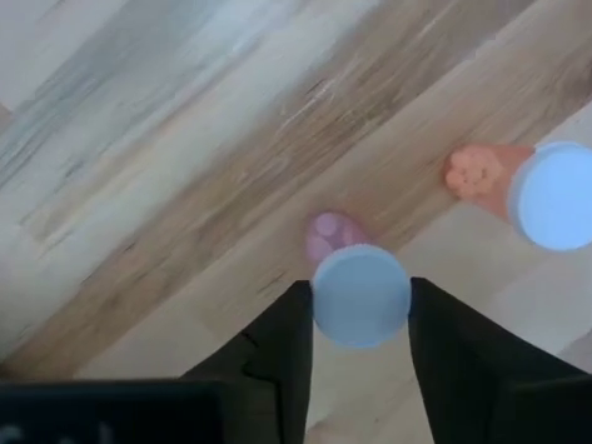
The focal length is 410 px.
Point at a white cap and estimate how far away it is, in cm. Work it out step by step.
Position in the image: (563, 195)
Edge pixels: (544, 246), (584, 147)
Span in pixels = √((584 − 544)² + (246 − 147)²) = 107 px
Physical span ≈ 2.5 cm
Depth = focal length × physical span / span in pixels = 410 × 2.5 / 107 = 9.6 cm
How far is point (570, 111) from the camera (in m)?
0.155
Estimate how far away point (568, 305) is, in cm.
17.7
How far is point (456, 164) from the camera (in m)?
0.153
